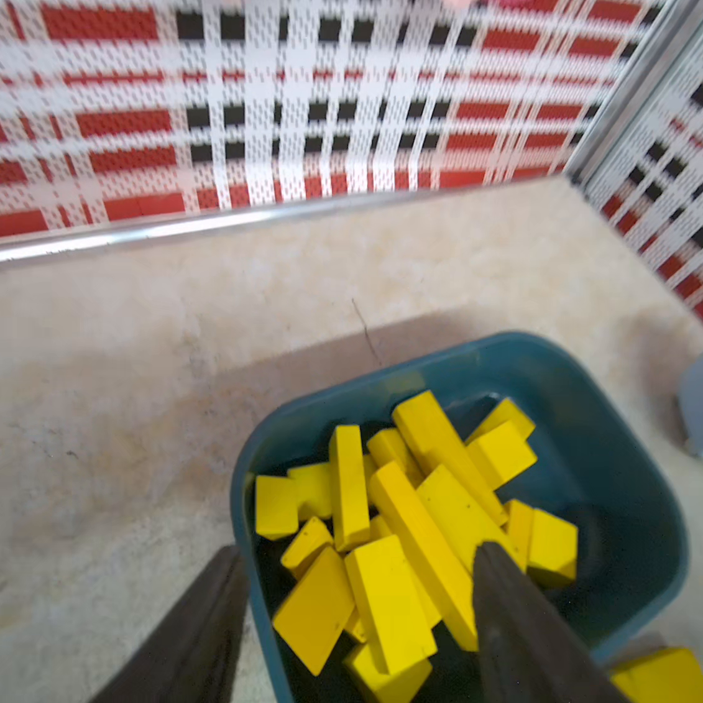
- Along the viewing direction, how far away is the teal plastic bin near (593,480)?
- 11.7 inches
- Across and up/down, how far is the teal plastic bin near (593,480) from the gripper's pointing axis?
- 6.6 inches right, then 5.4 inches down
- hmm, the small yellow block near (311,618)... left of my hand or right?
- Left
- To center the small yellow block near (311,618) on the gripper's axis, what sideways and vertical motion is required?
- 0.8 inches left, then 4.5 inches down
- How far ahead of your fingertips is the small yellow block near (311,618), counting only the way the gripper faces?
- 2.2 inches
